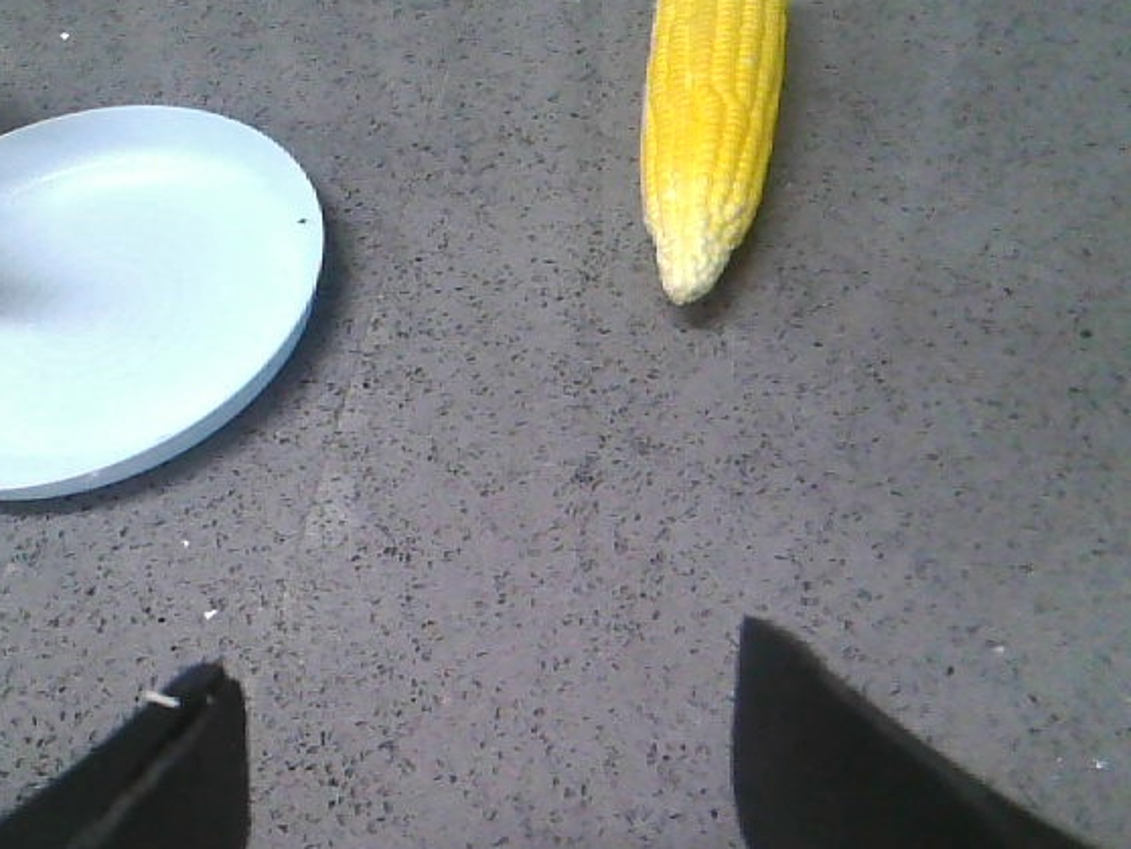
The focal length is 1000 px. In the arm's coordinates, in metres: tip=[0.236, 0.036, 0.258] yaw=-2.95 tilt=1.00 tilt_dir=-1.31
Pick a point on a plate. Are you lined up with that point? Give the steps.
Plate: pixel (102, 288)
Spot straight below the gripper: below the image
Error right in the image ≈ -0.163 m
Error up in the image ≈ 0.233 m
Image right, in the arm's axes = (cos(yaw), sin(yaw)) = (cos(-2.95), sin(-2.95)) = (-0.982, -0.190)
Image up, in the arm's axes = (-sin(yaw), cos(yaw)) = (0.190, -0.982)
Move = error right × image right + error up × image up = -0.163 × (-0.982, -0.190) + 0.233 × (0.190, -0.982) = (0.204, -0.198) m
New position = tip + move = (0.236, 0.036) + (0.204, -0.198) = (0.440, -0.162) m
Distance to move = √(0.204² + (-0.198)²) = 0.284 m
Lined up (within 0.02 m)? 0.284 ≥ 0.02, so no
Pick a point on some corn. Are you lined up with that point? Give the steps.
Corn: pixel (718, 43)
Spot straight below the gripper: below the image
Error right in the image ≈ 0.072 m
Error up in the image ≈ 0.289 m
Image right, in the arm's axes = (cos(yaw), sin(yaw)) = (cos(-2.95), sin(-2.95)) = (-0.982, -0.190)
Image up, in the arm's axes = (-sin(yaw), cos(yaw)) = (0.190, -0.982)
Move = error right × image right + error up × image up = 0.072 × (-0.982, -0.190) + 0.289 × (0.190, -0.982) = (-0.016, -0.297) m
New position = tip + move = (0.236, 0.036) + (-0.016, -0.297) = (0.220, -0.261) m
Distance to move = √((-0.016)² + (-0.297)²) = 0.297 m
Lined up (within 0.02 m)? 0.297 ≥ 0.02, so no
